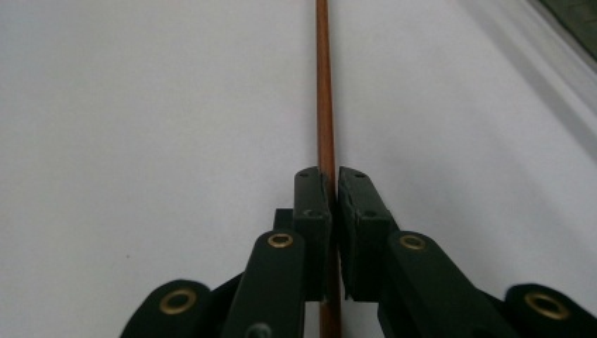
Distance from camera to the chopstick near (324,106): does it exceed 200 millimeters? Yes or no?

No

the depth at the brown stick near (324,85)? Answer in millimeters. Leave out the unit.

133

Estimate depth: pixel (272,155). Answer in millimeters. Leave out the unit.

123

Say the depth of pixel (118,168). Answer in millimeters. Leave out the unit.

123

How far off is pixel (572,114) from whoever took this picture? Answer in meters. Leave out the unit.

0.126

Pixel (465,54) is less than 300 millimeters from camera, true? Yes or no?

Yes

